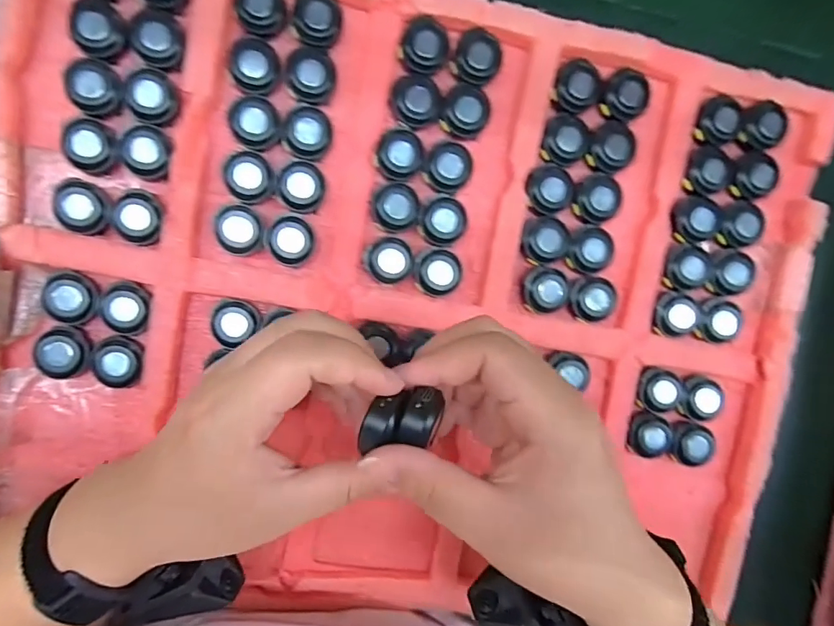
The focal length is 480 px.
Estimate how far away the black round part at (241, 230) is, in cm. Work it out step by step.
Edge pixels: (238, 206), (238, 255)
True size ≈ 2.9 cm
Apparent size = 255 − 206 = 49 px
Distance from the camera = focal length × true size / apparent size = 480 × 2.9 / 49 = 28.4 cm
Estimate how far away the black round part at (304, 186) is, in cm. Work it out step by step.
Edge pixels: (301, 161), (301, 212)
True size ≈ 3.0 cm
Apparent size = 212 − 161 = 51 px
Distance from the camera = focal length × true size / apparent size = 480 × 3.0 / 51 = 28.2 cm
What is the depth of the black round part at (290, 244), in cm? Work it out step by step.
Edge pixels: (291, 216), (291, 265)
True size ≈ 3.0 cm
Apparent size = 265 − 216 = 49 px
Distance from the camera = focal length × true size / apparent size = 480 × 3.0 / 49 = 29.4 cm
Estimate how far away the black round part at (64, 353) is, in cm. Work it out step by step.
Edge pixels: (32, 353), (88, 353)
True size ≈ 3.2 cm
Apparent size = 88 − 32 = 56 px
Distance from the camera = focal length × true size / apparent size = 480 × 3.2 / 56 = 27.4 cm
